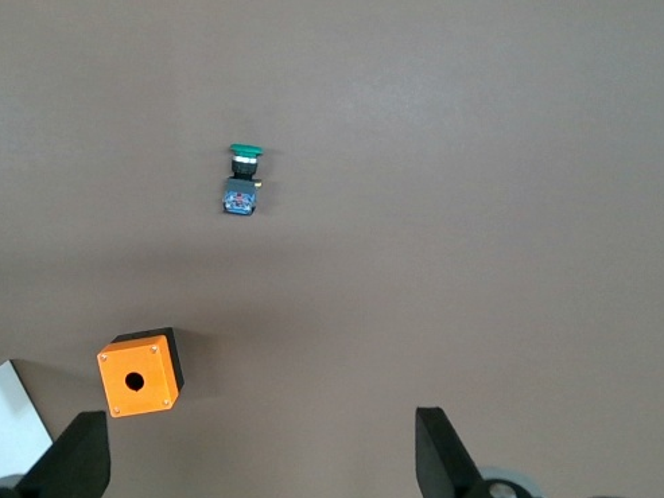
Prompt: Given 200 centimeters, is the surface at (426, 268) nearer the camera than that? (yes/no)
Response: Yes.

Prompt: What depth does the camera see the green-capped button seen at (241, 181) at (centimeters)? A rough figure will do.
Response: Around 59 centimeters.

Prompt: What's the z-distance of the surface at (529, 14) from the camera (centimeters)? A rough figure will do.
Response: Around 59 centimeters.

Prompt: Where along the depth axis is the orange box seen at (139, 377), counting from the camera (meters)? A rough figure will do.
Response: Around 0.59 meters.

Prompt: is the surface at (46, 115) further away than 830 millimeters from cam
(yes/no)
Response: No.

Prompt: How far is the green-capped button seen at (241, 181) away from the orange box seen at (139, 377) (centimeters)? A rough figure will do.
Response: Around 25 centimeters.

